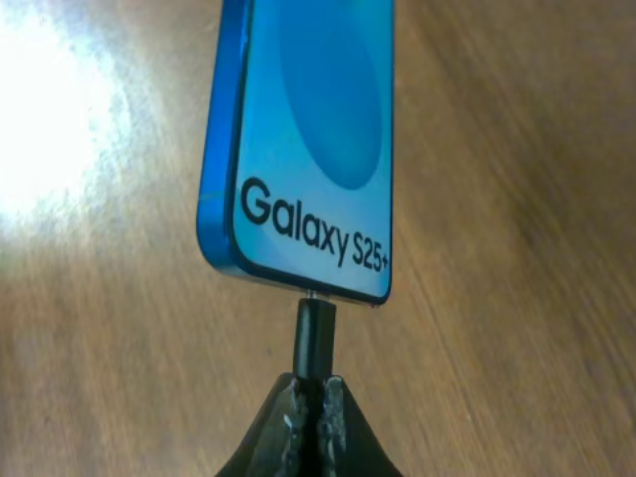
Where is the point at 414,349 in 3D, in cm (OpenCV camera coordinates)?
(4.9, 5.7, 22.0)

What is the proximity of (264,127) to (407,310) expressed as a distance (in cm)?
16.2

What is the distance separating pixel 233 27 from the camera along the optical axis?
3.32 inches

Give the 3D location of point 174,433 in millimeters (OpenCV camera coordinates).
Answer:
(-72, 99, 216)

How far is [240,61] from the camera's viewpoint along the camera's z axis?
0.268 feet

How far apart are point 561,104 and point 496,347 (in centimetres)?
14.6

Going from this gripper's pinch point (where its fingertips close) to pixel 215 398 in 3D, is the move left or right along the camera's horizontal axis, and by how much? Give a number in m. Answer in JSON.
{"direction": "left", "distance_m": 0.052}

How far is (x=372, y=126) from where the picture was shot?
0.126m

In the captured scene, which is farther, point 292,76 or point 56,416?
point 56,416

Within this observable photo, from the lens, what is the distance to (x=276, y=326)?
22.6 centimetres

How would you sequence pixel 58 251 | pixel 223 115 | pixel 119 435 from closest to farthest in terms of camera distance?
pixel 223 115 < pixel 119 435 < pixel 58 251

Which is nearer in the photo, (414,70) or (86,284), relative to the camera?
(86,284)

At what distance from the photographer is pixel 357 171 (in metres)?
0.117

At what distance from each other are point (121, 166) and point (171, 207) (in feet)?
0.135

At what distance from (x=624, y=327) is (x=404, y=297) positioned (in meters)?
0.112

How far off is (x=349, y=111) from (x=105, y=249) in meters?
0.183

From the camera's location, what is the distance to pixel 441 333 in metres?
0.221

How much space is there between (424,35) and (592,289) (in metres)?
0.175

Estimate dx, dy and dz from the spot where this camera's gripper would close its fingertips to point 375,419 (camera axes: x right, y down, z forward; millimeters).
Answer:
(29, 55, 118)

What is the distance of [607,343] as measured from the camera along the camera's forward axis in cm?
21.6

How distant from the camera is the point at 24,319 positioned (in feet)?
0.764

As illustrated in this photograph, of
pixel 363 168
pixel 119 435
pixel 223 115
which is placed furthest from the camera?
pixel 119 435

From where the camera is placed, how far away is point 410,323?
22.3 centimetres

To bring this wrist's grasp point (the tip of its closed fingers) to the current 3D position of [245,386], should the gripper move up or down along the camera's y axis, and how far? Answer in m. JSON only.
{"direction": "down", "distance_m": 0.041}

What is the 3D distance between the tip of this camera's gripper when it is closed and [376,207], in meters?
0.057

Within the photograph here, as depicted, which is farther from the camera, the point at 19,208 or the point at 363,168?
the point at 19,208

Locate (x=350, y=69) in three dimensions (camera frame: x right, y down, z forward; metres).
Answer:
(0.009, -0.046, 0.116)
